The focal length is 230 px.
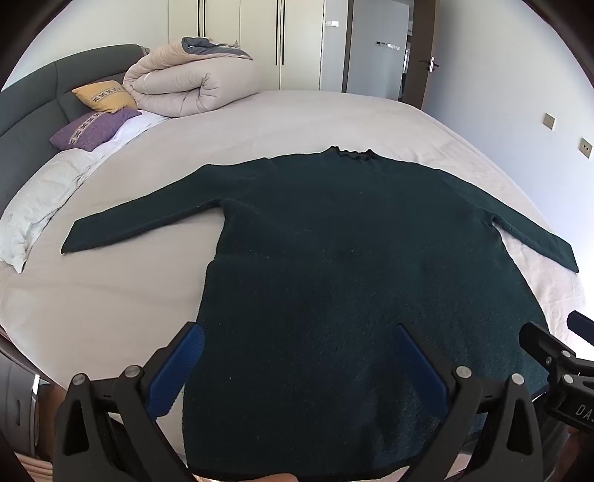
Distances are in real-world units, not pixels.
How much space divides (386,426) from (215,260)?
257 millimetres

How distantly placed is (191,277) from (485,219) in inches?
20.19

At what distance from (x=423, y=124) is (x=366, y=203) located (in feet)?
2.68

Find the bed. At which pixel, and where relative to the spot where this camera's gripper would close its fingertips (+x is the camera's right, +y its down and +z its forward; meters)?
(260, 122), offset (-0.129, -0.492, 0.551)

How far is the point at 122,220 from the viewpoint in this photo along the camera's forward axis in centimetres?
33.7

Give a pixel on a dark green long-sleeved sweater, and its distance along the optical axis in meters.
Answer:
(334, 241), 0.292 meters

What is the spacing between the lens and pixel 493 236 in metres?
0.31

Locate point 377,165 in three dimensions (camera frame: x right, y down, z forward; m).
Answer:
(0.173, -0.197, 0.447)

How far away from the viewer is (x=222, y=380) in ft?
0.57

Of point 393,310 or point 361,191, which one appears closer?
point 393,310

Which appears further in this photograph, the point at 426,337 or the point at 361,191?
the point at 361,191

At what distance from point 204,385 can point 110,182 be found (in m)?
0.66

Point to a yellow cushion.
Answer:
(106, 95)

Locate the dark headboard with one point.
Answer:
(30, 111)

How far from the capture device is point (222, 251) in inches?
10.94

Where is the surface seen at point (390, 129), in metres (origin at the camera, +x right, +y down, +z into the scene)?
(0.335, -0.460, 0.685)

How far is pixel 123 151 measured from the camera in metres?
0.66

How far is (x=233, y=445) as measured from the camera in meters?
0.14

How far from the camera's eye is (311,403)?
16.5 centimetres

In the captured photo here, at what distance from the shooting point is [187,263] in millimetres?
276

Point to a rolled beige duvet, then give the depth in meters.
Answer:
(186, 85), 0.788 meters

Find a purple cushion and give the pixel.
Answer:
[89,128]

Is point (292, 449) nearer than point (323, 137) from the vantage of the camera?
Yes
